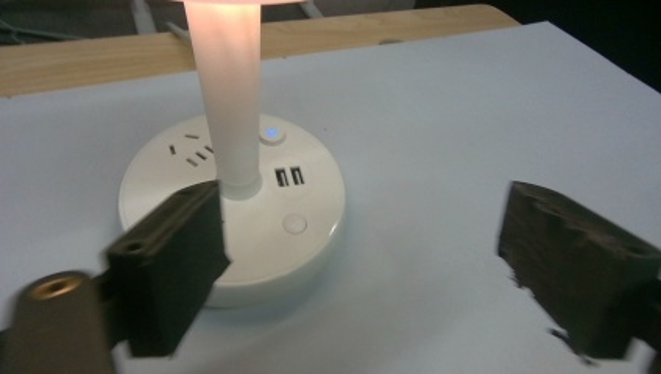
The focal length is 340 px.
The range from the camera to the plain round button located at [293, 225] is 0.17 meters.
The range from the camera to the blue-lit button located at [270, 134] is 0.20 meters.
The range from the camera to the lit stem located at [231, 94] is 0.12 meters.
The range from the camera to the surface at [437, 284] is 0.19 meters.
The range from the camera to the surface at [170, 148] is 0.18 meters.
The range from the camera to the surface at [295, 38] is 0.35 meters.
